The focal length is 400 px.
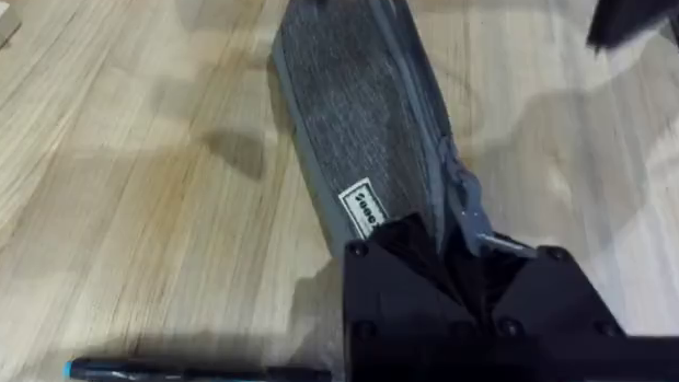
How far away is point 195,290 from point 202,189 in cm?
6.3

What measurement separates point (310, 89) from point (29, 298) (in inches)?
7.49

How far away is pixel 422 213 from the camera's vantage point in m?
0.183

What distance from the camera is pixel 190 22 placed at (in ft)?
0.997

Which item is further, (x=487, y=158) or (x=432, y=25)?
(x=432, y=25)

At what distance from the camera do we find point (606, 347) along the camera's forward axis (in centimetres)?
10.3

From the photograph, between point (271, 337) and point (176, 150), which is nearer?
point (271, 337)

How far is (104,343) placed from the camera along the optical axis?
0.202 metres

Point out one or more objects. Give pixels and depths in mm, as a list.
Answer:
- thin black pen [196,371]: 200 mm

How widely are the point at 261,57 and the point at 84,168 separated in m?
0.144

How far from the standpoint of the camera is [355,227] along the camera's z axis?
227 millimetres

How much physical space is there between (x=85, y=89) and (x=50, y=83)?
0.021 meters

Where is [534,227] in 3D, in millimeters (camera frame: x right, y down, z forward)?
(142, 26, 292)

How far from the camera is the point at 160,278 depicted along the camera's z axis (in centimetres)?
22.2

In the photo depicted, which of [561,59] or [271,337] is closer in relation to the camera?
[271,337]

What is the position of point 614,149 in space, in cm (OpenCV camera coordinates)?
(23.6, -3.6, 34.5)

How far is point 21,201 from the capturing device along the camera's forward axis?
0.223 m

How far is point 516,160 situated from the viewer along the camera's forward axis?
0.316 meters
